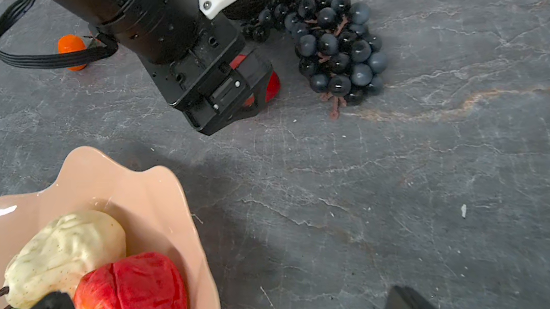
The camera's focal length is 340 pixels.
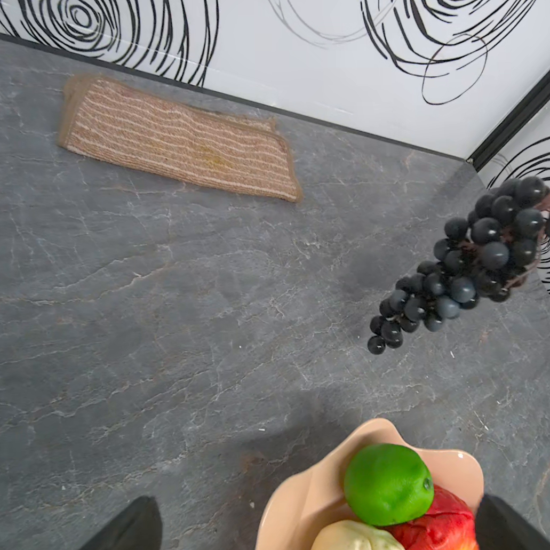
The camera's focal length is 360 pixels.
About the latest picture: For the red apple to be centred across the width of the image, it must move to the left.
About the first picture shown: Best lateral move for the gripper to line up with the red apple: left.
